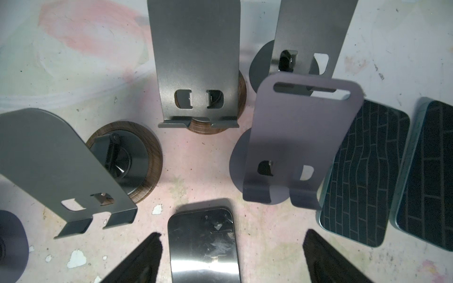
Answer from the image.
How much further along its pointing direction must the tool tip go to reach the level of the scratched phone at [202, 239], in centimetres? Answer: 5 cm
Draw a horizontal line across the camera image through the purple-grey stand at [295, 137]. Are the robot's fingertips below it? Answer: yes
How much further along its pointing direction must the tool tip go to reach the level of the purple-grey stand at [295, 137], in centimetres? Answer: 3 cm
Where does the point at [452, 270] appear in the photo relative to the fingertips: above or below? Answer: below
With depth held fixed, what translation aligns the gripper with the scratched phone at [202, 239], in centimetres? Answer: left by 3 cm, down by 7 cm
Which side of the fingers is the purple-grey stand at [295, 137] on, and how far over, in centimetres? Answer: right by 4 cm
